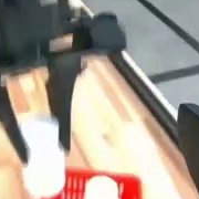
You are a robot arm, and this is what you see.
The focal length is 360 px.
Measure pixel (104, 97) to pixel (185, 130), straight line. (Unit: m) Roughly is fine. -> 0.53
How much distance separates the camera from pixel (185, 130)? (Unit: m) Roughly is fine. -> 0.11
Say the depth of pixel (104, 97). (Unit: m) Roughly is fine. -> 0.64
Depth to pixel (8, 132), please. (Unit: m) Roughly is fine. -> 0.31
How far away does pixel (12, 90) sit from the point where this was shot? (Unit: m) Roughly is fine. -> 0.64
From where this photo was taken, how far away is pixel (137, 11)? (Unit: m) Roughly is fine. -> 2.64
